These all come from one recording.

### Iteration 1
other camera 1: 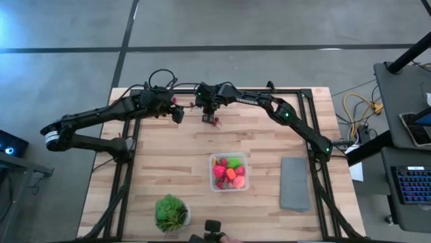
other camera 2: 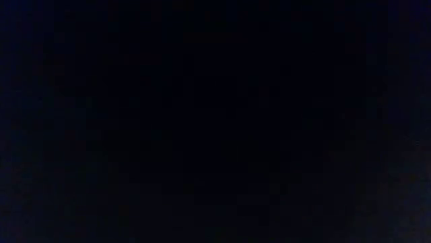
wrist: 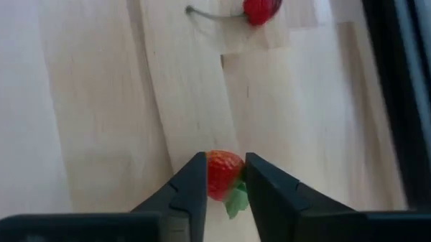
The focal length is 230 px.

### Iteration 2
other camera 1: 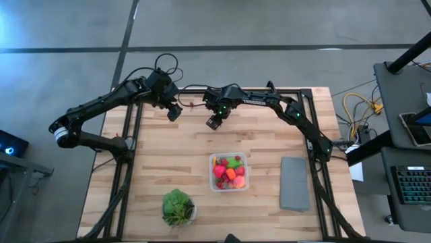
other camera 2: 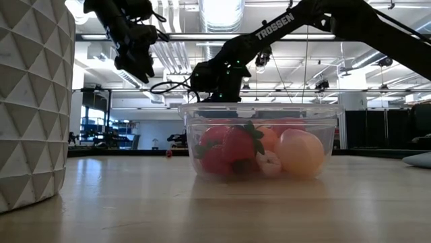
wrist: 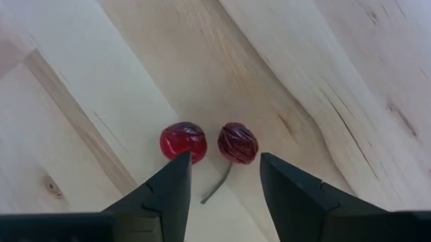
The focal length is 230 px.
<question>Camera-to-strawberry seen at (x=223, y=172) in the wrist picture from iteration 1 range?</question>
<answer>about 107 millimeters</answer>
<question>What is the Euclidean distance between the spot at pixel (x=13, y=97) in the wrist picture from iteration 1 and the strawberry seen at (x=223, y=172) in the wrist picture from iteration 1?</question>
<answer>about 107 millimeters</answer>
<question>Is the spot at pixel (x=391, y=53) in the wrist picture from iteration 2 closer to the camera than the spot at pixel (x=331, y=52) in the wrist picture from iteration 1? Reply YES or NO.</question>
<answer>YES</answer>
